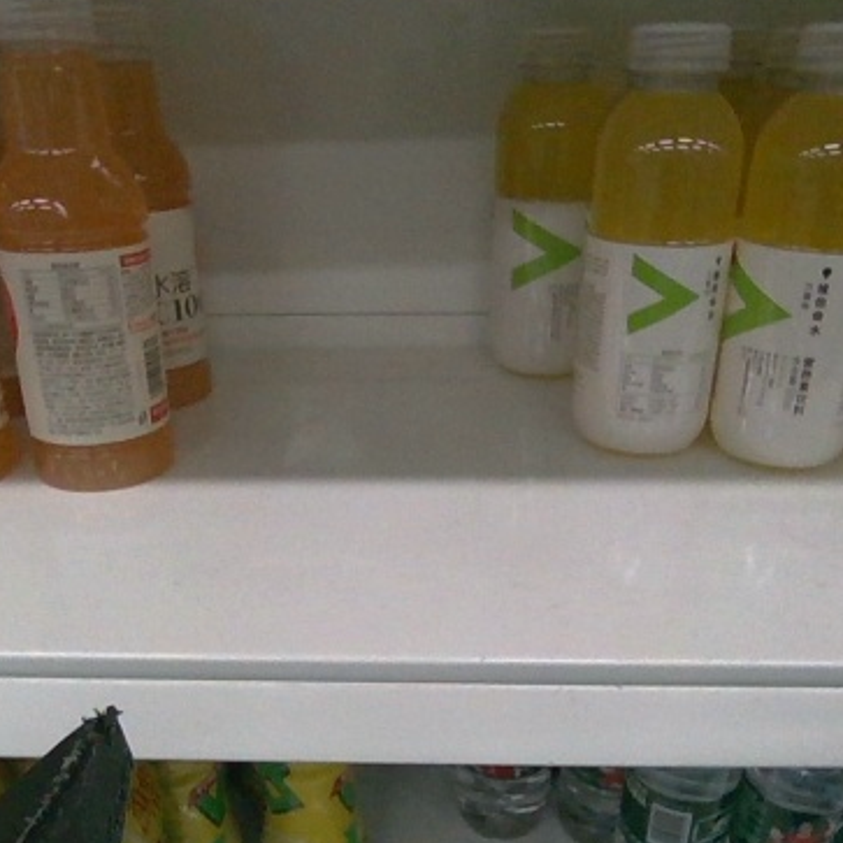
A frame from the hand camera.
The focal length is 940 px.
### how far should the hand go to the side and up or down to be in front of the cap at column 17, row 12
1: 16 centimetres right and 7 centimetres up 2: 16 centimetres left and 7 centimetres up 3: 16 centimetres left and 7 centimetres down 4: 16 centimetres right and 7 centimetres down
2

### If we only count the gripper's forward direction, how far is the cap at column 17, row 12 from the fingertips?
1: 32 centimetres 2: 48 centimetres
1

